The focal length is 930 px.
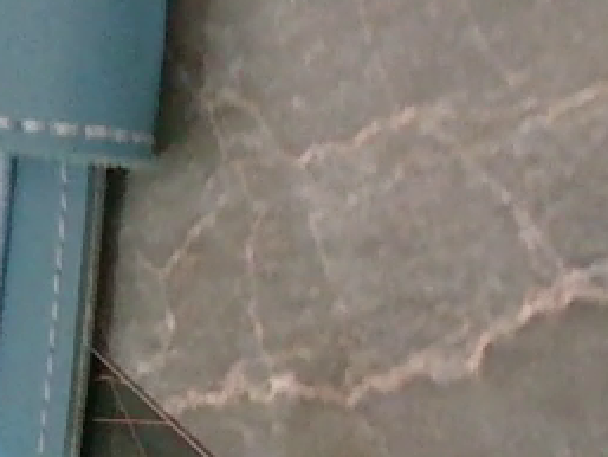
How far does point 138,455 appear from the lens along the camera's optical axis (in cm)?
10.1

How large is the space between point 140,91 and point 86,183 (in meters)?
0.012

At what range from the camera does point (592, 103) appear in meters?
0.083

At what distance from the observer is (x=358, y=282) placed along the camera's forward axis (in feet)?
0.299

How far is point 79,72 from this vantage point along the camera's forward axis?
86 mm

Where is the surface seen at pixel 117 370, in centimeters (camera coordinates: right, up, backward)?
(-2.1, -1.6, -10.2)

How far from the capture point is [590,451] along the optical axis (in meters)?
0.082

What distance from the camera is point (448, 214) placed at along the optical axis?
3.45 inches

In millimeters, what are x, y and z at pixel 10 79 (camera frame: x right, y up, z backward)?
(-26, 13, -85)

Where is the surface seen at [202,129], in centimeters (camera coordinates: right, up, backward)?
(-1.1, 1.0, -9.8)

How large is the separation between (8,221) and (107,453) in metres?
0.027

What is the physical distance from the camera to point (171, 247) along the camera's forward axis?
0.099m

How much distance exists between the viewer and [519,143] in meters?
0.085

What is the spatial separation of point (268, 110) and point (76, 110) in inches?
0.77

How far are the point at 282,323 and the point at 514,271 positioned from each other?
2.4 centimetres

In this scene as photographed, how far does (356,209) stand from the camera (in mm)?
91

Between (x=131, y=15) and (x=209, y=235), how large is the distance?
23 millimetres
